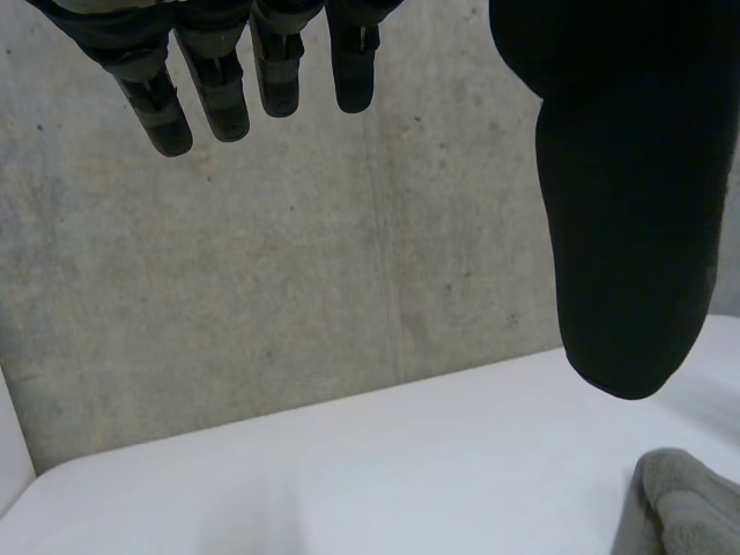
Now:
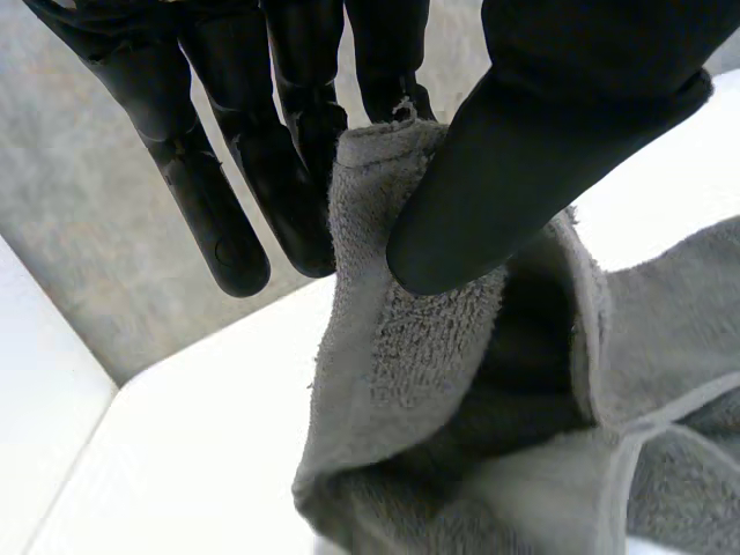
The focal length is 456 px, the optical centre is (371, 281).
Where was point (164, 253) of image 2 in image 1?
[137, 348]
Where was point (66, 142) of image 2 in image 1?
[79, 221]
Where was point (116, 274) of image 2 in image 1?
[80, 356]
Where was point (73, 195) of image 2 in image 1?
[66, 271]
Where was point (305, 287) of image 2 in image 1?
[268, 417]
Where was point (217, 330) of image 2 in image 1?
[164, 437]
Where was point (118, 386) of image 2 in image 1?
[36, 472]
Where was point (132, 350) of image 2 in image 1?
[67, 437]
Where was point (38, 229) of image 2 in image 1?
[18, 294]
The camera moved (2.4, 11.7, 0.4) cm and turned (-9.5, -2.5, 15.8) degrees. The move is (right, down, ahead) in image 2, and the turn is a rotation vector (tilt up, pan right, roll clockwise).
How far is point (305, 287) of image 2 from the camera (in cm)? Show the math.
Match in image 1: (268, 417)
Lens distortion: small
With the camera's turn undone = (268, 417) rotated by (9.5, 2.5, -15.8) degrees = (321, 357)
Disparity in y = 357 − 287 = 70 px
Pixels from centre = 357 − 281 = 76 px
Depth = (focal length × move down − pixels from centre × move ahead) / disparity = (456 × 11.7 − 76 × 0.4) / 70 = (5335.2 − 30.4) / 70 = 5304.8 / 70 = 75.8 cm
